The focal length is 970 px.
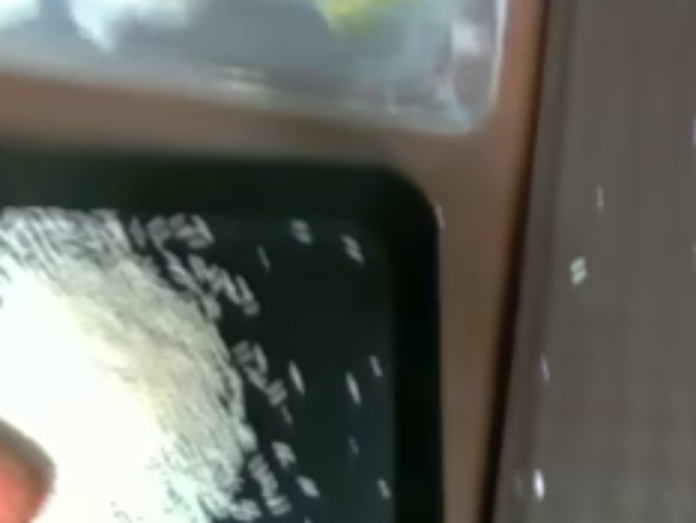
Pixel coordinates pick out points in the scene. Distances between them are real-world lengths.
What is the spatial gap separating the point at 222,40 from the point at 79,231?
0.09 m

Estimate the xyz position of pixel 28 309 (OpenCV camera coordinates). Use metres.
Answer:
(-0.112, 0.017, 0.345)

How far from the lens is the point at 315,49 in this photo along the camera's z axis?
0.38 metres

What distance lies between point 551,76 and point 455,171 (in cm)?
6.0

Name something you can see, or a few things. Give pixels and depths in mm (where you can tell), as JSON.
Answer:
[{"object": "clear tub", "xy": [407, 43]}, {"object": "black tray", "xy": [362, 327], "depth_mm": 356}]

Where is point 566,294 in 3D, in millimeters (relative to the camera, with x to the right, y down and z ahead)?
(84, 13, 369)

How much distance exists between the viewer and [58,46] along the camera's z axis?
37.7 cm

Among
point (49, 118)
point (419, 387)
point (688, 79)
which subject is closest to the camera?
point (419, 387)

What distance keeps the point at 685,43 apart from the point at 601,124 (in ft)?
0.19

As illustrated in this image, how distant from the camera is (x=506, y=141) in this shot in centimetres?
39.0

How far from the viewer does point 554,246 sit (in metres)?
0.38

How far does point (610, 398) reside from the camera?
0.36 m

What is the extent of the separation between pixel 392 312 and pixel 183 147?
0.10 metres

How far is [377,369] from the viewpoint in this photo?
352mm

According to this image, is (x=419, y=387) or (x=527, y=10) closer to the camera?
(x=419, y=387)

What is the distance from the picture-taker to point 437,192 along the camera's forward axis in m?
0.38

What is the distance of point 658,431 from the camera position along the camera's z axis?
35.5 cm

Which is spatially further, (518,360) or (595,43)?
(595,43)
